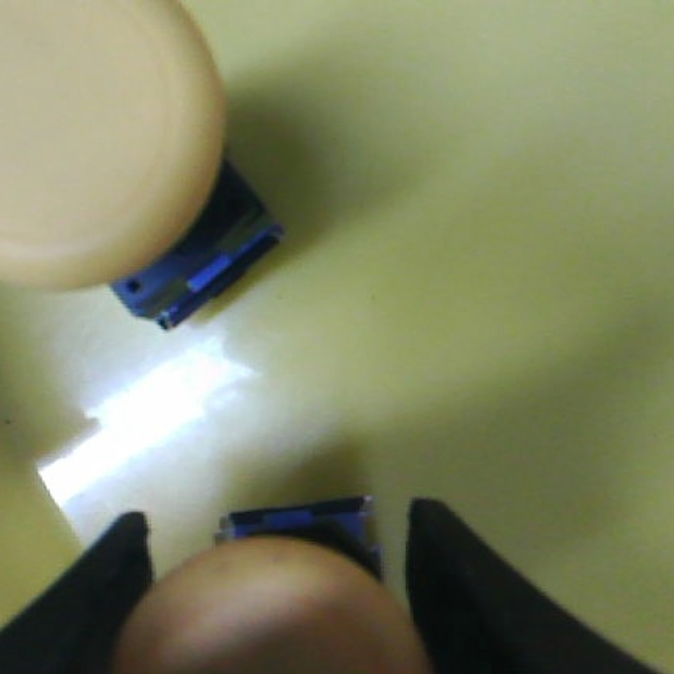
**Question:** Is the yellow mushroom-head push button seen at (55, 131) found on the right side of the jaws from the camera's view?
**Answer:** no

